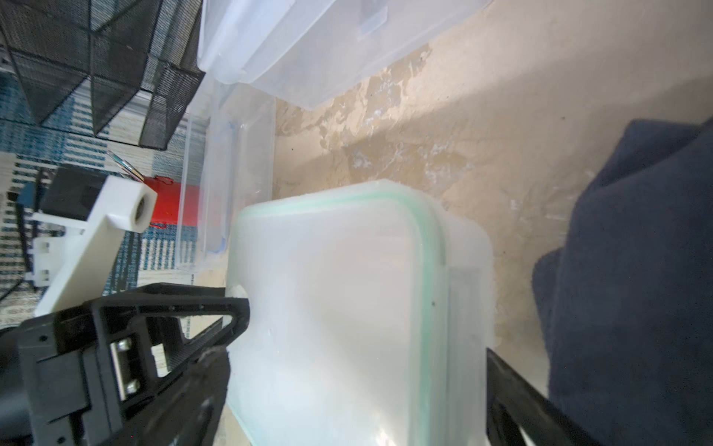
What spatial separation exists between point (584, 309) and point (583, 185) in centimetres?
5.3

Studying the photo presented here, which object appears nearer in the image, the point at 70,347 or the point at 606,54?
the point at 606,54

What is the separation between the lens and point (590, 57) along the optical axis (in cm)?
12.1

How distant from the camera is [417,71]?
19.4cm

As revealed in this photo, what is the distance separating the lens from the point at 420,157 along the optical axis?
0.185 meters

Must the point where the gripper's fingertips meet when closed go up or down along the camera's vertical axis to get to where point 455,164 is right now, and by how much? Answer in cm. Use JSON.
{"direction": "up", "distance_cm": 8.5}

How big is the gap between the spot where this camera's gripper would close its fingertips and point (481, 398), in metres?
0.057

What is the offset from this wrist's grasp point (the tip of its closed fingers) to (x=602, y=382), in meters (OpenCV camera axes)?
(0.107, 0.014, 0.013)

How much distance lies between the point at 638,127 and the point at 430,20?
0.138 m

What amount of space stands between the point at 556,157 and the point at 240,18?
19.2 cm

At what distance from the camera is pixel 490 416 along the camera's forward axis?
0.086 metres

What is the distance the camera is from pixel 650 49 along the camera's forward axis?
10.7cm

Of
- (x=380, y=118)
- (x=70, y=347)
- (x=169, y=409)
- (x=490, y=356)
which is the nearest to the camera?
(x=169, y=409)

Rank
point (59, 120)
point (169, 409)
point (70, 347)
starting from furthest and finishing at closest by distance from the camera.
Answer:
1. point (59, 120)
2. point (70, 347)
3. point (169, 409)

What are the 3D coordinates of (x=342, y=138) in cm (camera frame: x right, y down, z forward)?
(-1.0, -7.8, 25.7)

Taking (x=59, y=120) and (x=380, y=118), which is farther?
(x=59, y=120)

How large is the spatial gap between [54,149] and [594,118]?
0.883 metres

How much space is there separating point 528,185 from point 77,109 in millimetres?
865

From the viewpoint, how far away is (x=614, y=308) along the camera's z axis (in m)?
0.107

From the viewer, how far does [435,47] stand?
0.608 ft

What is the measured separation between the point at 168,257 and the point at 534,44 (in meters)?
0.787

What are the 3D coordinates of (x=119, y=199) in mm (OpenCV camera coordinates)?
(-169, -14, 182)

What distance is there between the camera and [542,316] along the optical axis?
0.409 feet

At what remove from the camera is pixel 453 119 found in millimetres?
170

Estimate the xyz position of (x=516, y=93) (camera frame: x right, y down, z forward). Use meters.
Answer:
(0.093, -0.068, 0.143)

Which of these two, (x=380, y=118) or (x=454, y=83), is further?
(x=380, y=118)

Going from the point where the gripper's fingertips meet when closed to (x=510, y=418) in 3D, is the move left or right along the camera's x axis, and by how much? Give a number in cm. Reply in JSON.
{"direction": "right", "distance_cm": 5.1}
